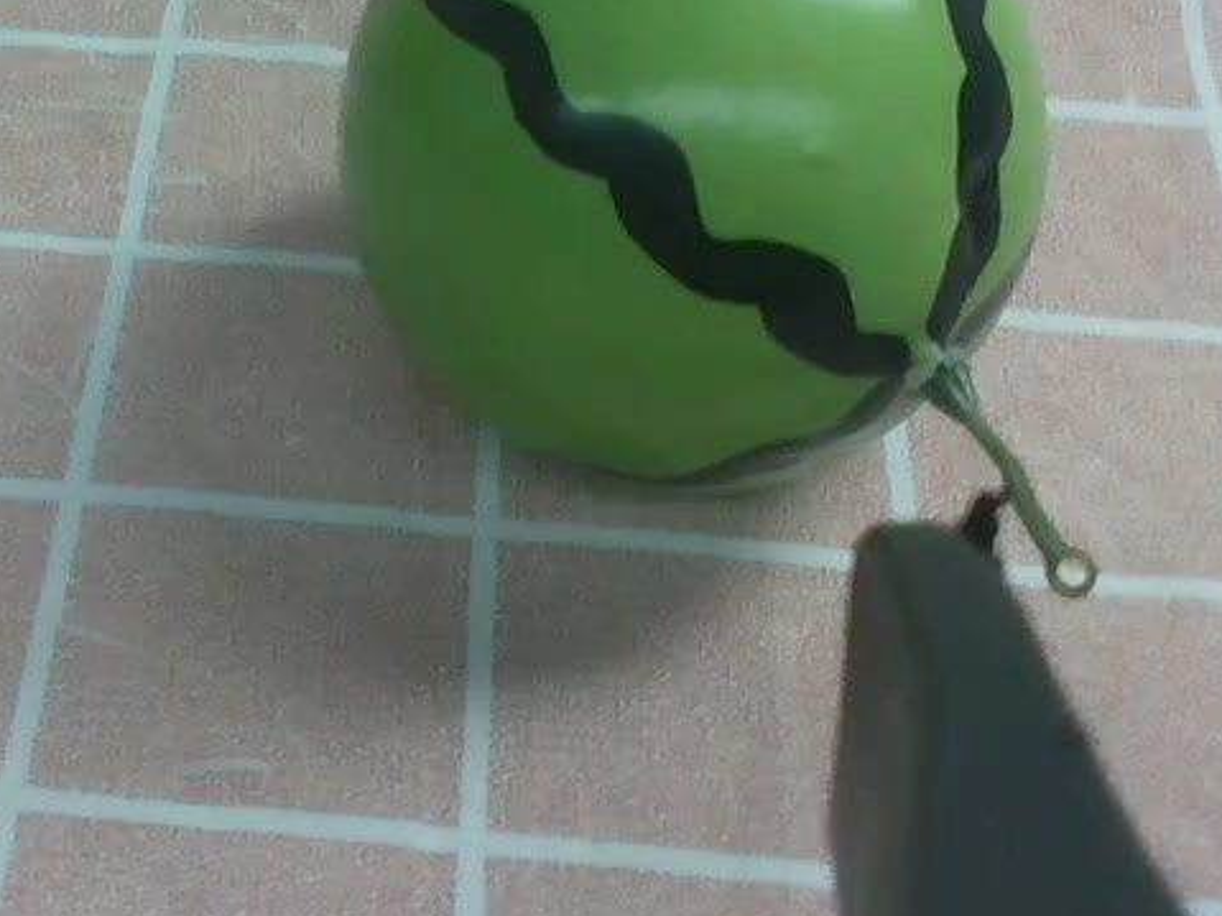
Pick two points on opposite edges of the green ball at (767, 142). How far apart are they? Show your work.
Physical size ≈ 7.5 cm
Edge pixels: (343, 142), (1047, 142)
Size in the image = 1047 - 343 = 704 px
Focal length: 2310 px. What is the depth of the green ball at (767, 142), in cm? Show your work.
Distance from the camera = focal length × physical size / size in the image = 2310 × 7.5 / 704 = 24.6 cm
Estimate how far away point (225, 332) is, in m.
0.293
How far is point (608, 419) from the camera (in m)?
0.245
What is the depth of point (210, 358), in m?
0.290
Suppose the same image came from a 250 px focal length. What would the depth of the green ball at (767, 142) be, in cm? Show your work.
Distance from the camera = focal length × physical size / size in the image = 250 × 7.5 / 704 = 2.7 cm
